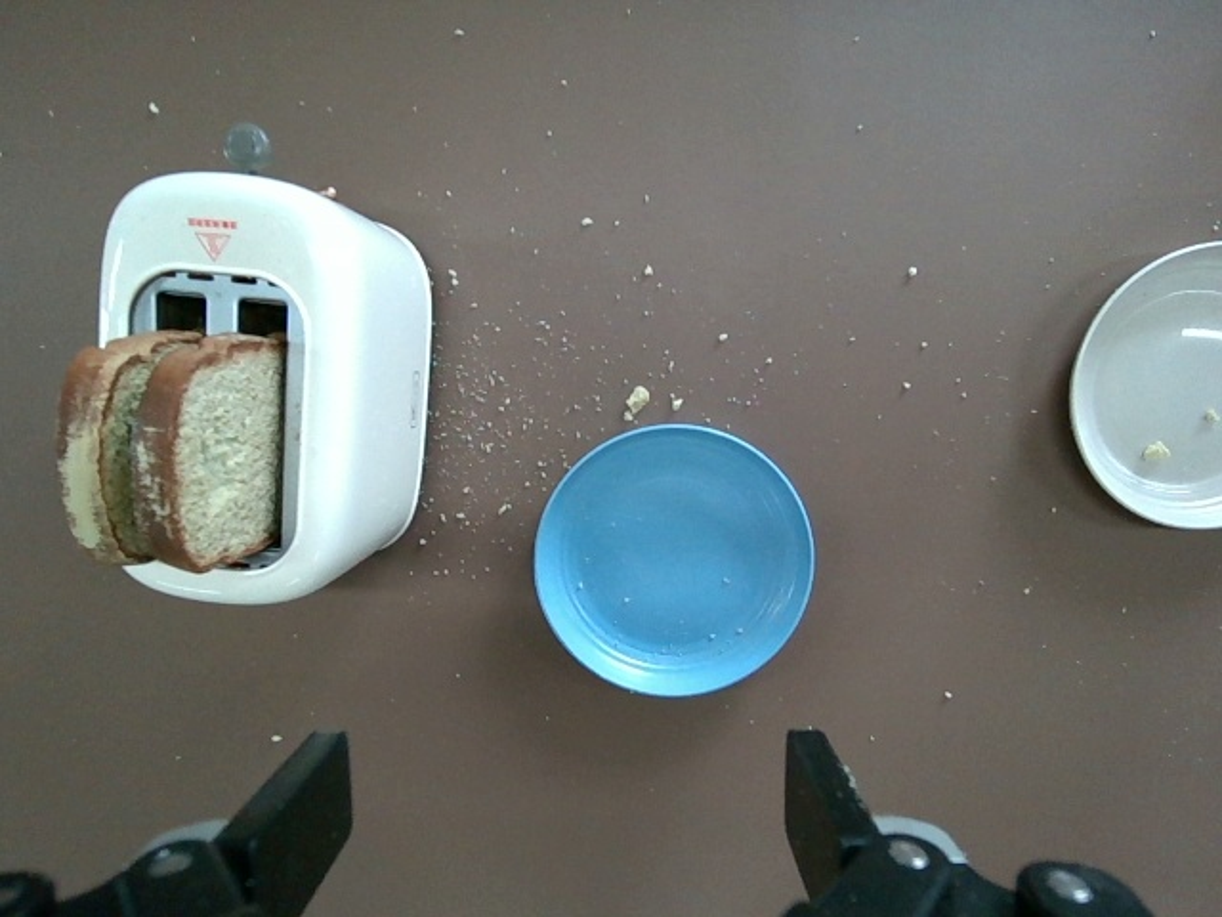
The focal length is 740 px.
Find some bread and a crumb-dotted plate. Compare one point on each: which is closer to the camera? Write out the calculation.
Bread: at (104, 383), depth ≈ 30.4 cm
Crumb-dotted plate: at (1148, 371), depth ≈ 51.2 cm
Compare the depths: 30.4 < 51.2
Answer: bread
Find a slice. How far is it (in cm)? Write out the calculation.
Position in the image: (210, 419)
Opposite edges: (204, 570), (209, 337)
Size in the image = √((209 − 204)² + (570 − 337)²) = 233 px
Real size ≈ 10.6 cm
Depth = focal length × real size ÷ size in the image = 740 × 10.6 ÷ 233 = 33.7 cm
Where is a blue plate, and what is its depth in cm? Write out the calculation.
Position in the image: (676, 543)
Opposite edges: (577, 657), (771, 463)
Size in the image = √((771 − 577)² + (657 − 463)²) = 274 px
Real size ≈ 19.7 cm
Depth = focal length × real size ÷ size in the image = 740 × 19.7 ÷ 274 = 53.2 cm
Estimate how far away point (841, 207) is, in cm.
51.2
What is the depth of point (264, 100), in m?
0.503
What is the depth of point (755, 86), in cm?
50.1
